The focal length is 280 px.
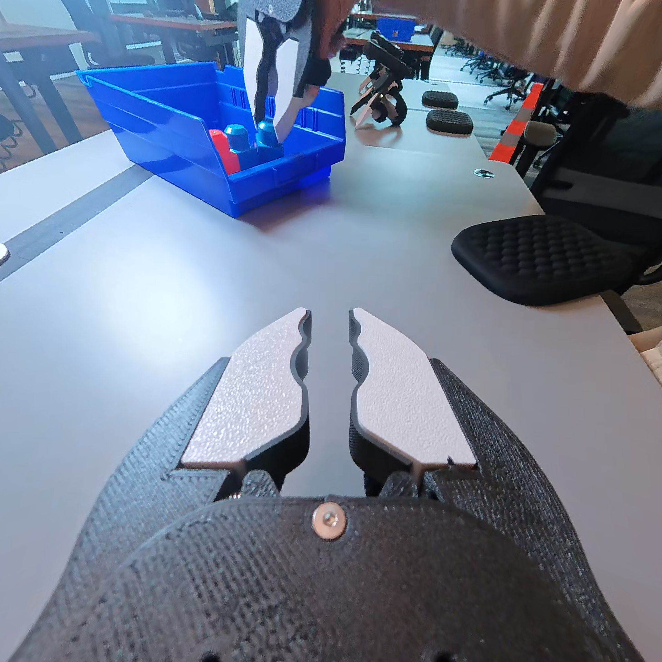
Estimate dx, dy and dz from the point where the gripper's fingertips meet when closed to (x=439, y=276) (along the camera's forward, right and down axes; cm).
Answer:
(14.6, 11.3, -4.9)

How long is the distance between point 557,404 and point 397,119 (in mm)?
849

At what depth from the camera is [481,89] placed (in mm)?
4795

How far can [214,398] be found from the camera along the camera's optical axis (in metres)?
0.079

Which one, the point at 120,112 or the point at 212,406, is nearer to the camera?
the point at 212,406

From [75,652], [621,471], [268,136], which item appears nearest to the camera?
[75,652]

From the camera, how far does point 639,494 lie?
165mm

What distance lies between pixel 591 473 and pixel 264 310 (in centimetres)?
25.5

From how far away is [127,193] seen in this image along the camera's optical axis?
0.368 meters

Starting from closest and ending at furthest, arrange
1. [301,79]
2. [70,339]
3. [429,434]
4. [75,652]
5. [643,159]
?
[75,652]
[429,434]
[70,339]
[301,79]
[643,159]

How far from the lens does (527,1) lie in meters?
0.246

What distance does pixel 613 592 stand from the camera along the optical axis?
136 millimetres

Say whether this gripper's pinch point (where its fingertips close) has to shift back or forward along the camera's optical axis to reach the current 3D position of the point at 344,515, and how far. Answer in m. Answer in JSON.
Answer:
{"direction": "back", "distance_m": 0.093}

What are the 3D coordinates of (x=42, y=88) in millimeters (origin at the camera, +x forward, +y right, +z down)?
(1590, -1651, -1390)

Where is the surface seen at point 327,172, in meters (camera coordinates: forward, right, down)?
(0.423, -0.006, -0.240)

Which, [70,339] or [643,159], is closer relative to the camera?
[70,339]

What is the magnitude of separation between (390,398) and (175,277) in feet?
0.854

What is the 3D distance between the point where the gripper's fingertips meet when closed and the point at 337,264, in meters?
0.162

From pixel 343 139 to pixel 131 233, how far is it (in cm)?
30.2

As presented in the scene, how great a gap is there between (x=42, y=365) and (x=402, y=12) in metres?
0.467

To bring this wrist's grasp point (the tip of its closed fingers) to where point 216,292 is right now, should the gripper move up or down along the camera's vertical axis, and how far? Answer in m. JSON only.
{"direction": "up", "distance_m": 0.027}

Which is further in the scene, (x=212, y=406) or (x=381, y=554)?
(x=212, y=406)

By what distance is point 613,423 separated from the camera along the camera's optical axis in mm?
193

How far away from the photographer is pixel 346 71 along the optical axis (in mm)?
2965

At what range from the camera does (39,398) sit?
0.598ft

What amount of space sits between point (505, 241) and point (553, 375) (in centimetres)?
16.1

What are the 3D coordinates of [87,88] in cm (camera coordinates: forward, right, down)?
(36.5, -32.0, -31.9)
